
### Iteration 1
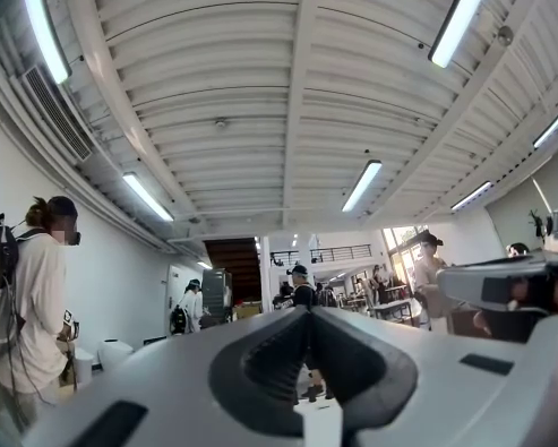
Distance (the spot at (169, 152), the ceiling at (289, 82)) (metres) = 1.57
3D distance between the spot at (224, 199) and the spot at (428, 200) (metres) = 4.46

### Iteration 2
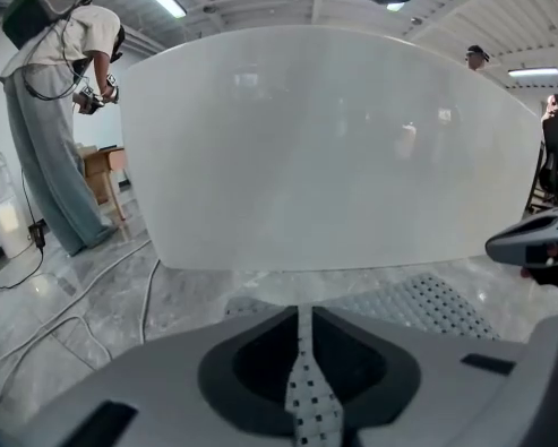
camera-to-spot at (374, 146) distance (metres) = 0.30
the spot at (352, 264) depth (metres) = 0.43
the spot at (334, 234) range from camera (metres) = 0.40
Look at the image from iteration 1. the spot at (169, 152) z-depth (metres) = 1.86
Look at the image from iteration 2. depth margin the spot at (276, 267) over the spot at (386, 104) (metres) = 0.20
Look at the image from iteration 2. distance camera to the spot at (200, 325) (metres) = 0.32
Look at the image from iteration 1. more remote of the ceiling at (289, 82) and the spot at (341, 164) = spot at (341, 164)
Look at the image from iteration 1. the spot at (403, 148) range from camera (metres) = 1.84
